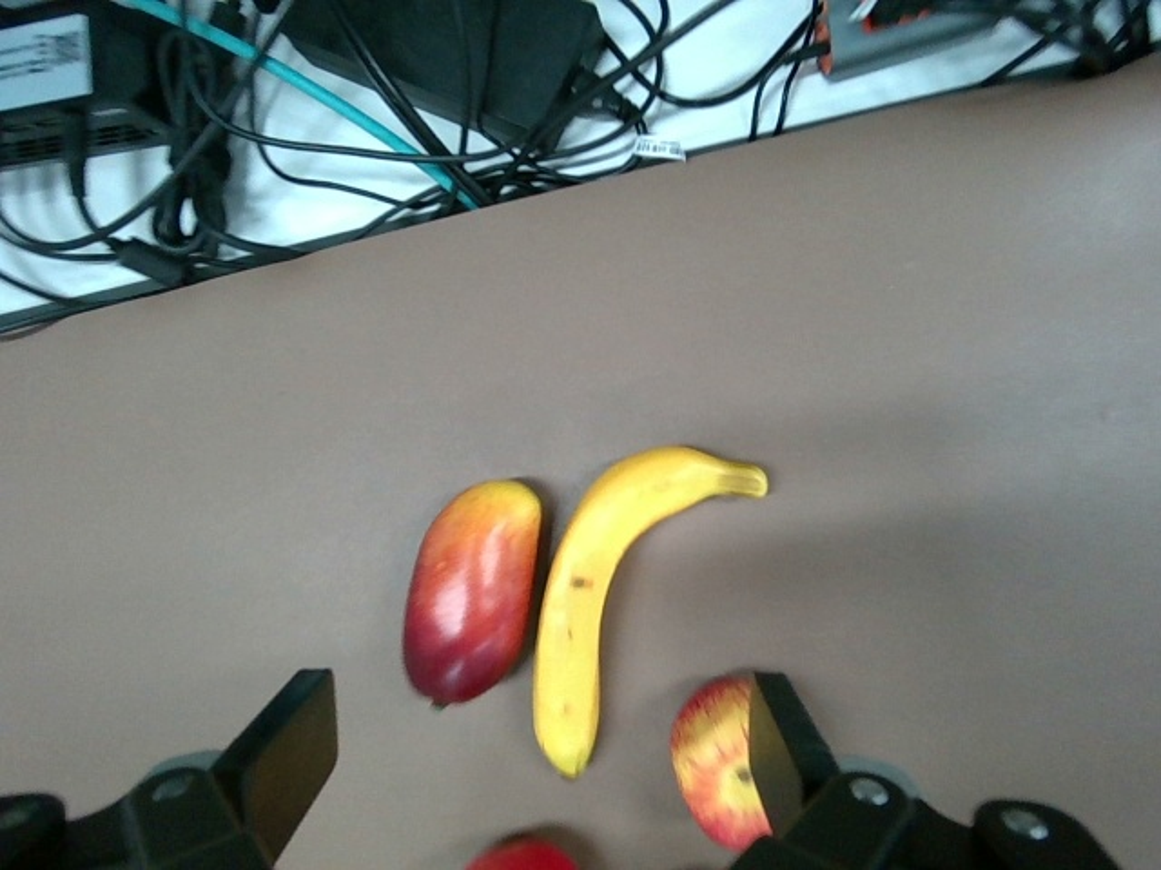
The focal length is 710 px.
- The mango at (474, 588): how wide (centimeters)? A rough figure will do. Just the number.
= 6
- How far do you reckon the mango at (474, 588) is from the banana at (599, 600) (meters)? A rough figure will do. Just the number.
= 0.06
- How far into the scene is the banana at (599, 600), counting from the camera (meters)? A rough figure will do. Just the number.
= 0.36
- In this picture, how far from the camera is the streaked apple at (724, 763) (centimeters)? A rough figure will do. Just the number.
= 32
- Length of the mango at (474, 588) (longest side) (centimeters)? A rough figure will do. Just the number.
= 11
